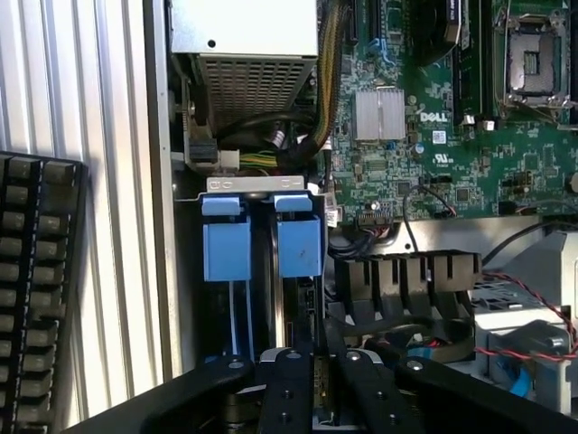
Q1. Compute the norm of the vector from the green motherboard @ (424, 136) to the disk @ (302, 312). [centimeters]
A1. 22.3 cm

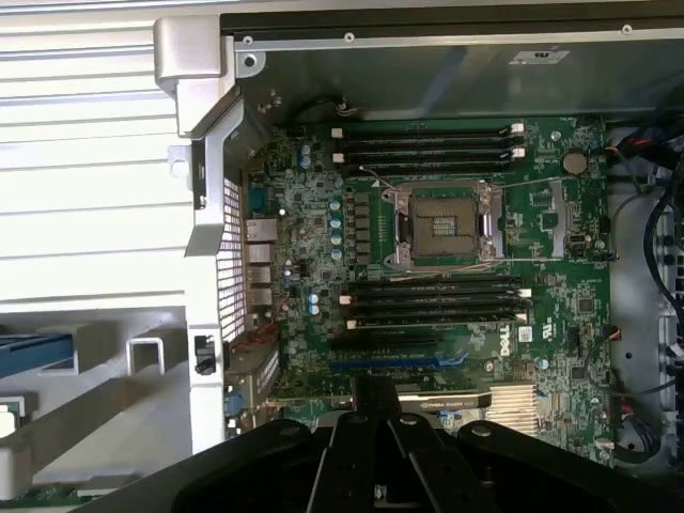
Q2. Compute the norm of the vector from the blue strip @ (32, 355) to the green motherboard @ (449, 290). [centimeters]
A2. 31.9 cm

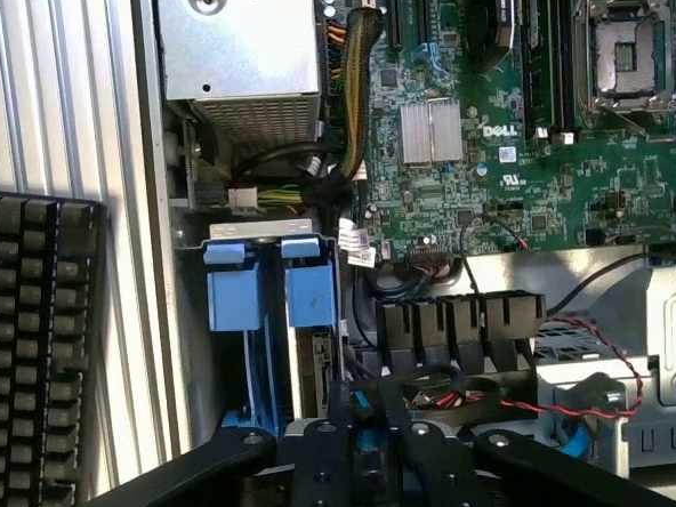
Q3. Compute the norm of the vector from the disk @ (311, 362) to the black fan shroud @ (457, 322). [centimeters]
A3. 10.5 cm

